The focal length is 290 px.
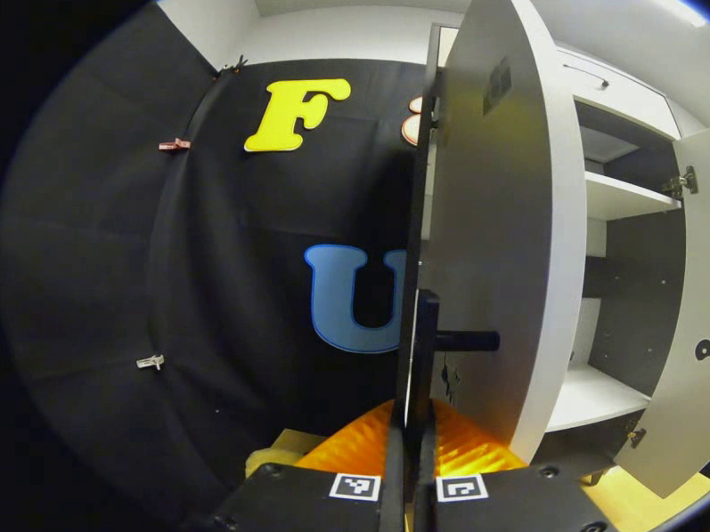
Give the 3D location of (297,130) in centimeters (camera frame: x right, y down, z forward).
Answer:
(-12.8, -30.4, 50.5)

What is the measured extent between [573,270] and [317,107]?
57.3 cm

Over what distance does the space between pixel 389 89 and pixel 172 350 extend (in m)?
0.838

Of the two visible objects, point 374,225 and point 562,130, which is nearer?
point 562,130

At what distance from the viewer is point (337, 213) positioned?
0.501 meters

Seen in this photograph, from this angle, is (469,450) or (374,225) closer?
(469,450)

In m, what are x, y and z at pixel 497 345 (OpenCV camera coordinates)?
(0.063, 0.041, 0.111)

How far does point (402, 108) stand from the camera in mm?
459

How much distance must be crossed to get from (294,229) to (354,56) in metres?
0.452

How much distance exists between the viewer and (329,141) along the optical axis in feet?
1.618

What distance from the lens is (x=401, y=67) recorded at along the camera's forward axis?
0.447m

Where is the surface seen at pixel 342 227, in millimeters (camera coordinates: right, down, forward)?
(-23, -78, 502)

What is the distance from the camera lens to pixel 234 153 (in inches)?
20.79

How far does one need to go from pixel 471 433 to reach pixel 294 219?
0.485 m

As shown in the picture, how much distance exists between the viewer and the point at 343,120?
1.590ft

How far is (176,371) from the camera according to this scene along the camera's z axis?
1.971 feet

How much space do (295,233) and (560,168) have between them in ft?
1.564

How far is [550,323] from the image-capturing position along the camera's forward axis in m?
0.081

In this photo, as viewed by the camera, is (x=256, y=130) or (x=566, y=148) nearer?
(x=566, y=148)

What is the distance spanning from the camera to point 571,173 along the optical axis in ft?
0.253
